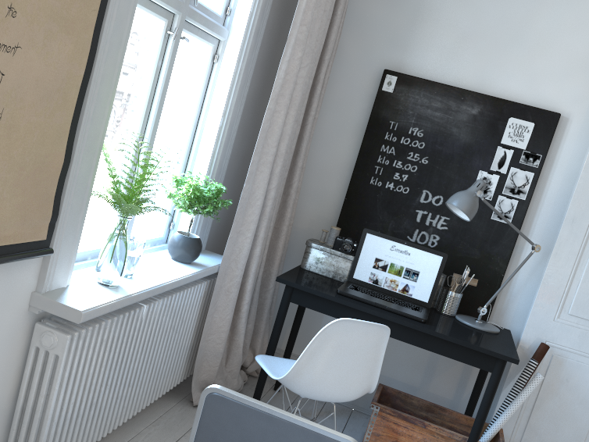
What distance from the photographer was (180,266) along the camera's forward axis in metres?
3.00

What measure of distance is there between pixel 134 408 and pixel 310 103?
1.81 meters

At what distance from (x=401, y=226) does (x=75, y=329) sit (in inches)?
85.0

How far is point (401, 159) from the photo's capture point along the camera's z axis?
12.7ft

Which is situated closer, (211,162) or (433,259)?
(211,162)

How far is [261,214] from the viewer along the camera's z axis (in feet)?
11.1

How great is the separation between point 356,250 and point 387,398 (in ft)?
2.69

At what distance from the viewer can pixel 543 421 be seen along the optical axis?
3.70 meters

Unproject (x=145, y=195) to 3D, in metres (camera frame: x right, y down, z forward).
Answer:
(-0.52, -0.09, 2.41)

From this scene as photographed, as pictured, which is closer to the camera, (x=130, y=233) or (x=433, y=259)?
(x=130, y=233)

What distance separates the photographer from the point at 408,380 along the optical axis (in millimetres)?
3995

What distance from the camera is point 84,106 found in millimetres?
2048

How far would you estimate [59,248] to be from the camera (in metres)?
2.15

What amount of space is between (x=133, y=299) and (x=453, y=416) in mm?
2014

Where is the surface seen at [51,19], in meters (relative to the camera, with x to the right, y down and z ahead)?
(-0.62, -0.51, 1.75)

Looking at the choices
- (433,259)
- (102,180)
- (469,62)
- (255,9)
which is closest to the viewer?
(102,180)

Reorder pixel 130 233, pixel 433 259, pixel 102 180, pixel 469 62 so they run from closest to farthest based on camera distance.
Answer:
pixel 102 180
pixel 130 233
pixel 433 259
pixel 469 62

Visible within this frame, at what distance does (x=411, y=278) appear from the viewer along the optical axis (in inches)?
141

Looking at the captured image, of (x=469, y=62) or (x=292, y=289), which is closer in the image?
(x=292, y=289)

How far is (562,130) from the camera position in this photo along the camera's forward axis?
3.74m

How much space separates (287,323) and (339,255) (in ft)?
2.31

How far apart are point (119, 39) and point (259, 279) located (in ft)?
5.89

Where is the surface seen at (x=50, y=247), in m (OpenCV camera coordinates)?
(-0.75, 0.08, 2.10)
